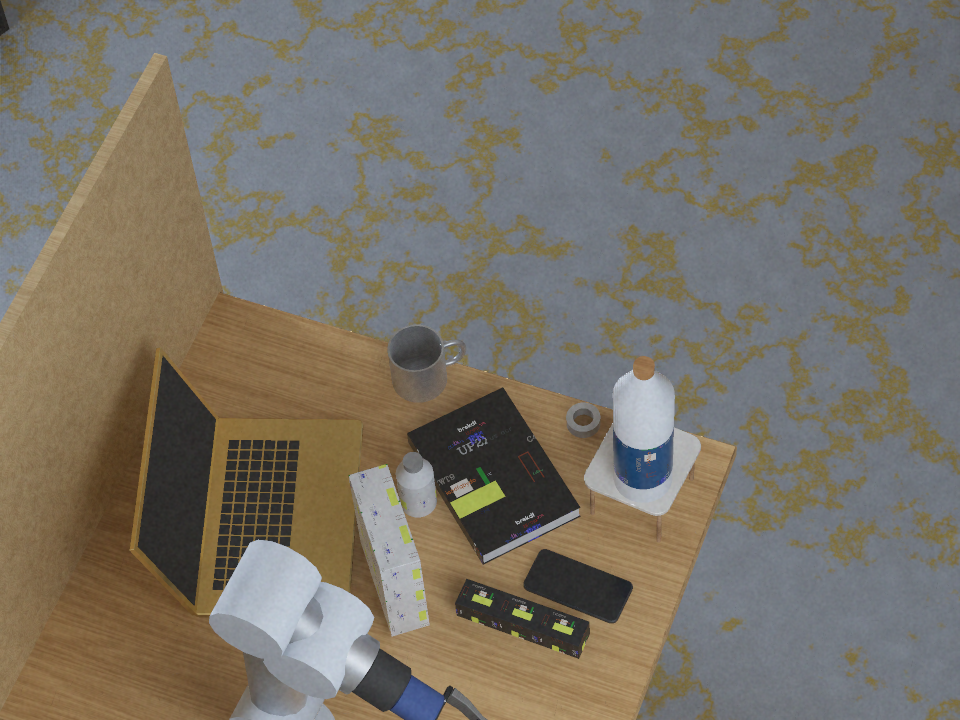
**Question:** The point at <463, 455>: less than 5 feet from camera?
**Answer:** No

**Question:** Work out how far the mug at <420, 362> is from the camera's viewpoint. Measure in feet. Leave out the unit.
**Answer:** 13.3

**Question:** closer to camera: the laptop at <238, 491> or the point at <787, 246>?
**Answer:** laptop at <238, 491>

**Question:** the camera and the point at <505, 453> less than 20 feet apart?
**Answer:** Yes

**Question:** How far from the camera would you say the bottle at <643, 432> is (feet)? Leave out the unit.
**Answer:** 11.8

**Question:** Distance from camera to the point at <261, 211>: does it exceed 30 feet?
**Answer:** No

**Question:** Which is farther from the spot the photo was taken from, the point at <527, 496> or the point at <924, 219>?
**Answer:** point at <924, 219>

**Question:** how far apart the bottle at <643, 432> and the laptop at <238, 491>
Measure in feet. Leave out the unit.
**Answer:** 2.3

